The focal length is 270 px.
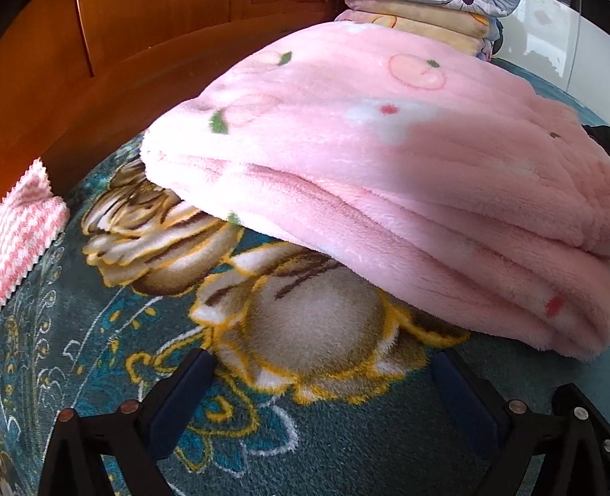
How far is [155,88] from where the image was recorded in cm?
33.7

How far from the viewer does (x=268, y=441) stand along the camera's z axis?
7.7cm

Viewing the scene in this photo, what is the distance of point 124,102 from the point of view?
305 mm

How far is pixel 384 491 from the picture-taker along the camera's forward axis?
2.32 inches

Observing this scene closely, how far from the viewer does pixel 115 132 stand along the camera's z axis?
12.46 inches
